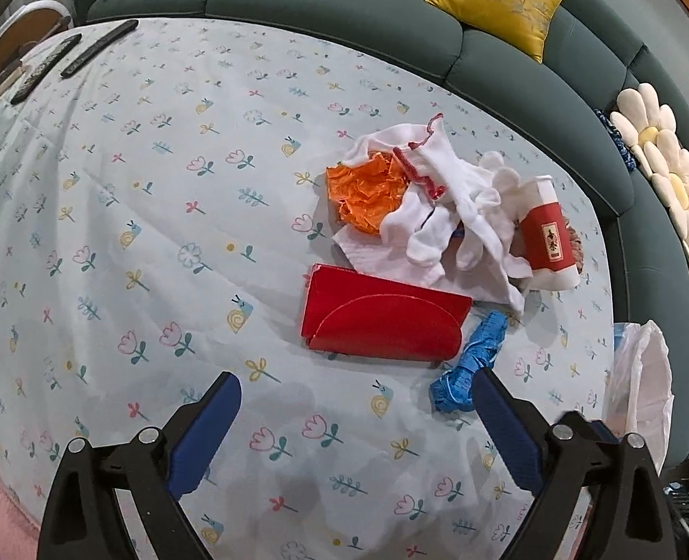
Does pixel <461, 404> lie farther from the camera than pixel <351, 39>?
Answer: No.
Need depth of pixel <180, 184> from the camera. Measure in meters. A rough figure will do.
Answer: 0.18
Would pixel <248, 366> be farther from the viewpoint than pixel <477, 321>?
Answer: No.
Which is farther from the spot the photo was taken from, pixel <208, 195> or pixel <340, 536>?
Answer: pixel <208, 195>
